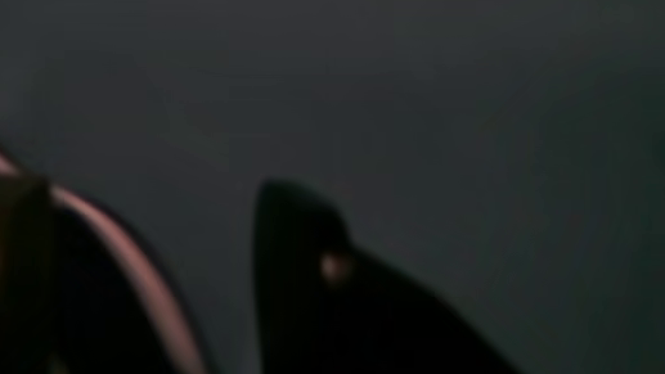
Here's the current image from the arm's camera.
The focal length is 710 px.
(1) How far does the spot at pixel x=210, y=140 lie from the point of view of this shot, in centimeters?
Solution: ~18.9 centimetres.
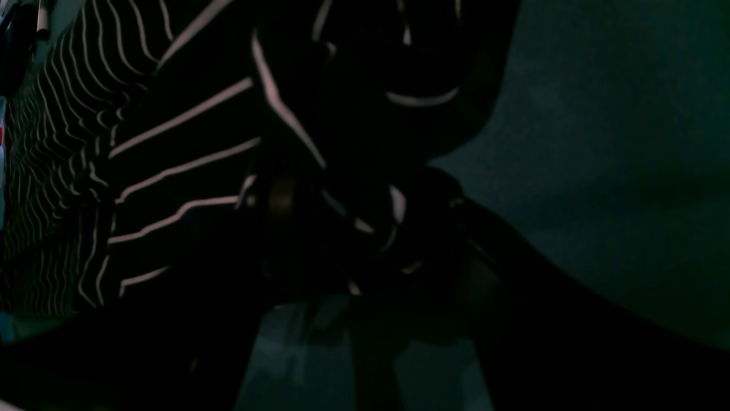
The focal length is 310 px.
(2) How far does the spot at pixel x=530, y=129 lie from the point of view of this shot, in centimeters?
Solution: ~10.6 centimetres.
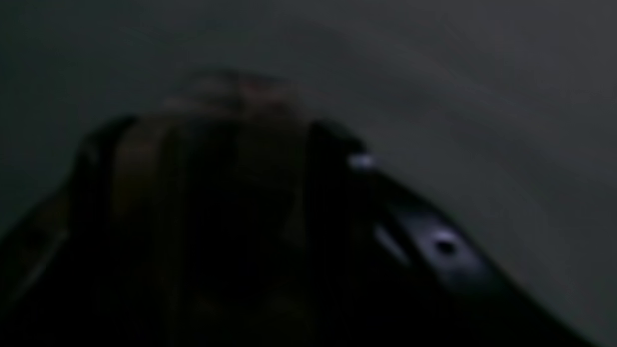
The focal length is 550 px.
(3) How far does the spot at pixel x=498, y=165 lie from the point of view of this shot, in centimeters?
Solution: ~31.2 centimetres.
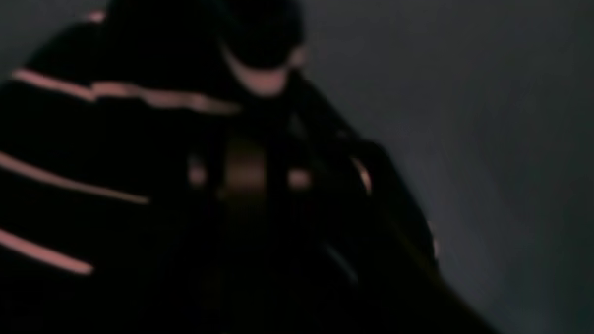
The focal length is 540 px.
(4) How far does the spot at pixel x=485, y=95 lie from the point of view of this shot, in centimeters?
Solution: ~24.3 centimetres.
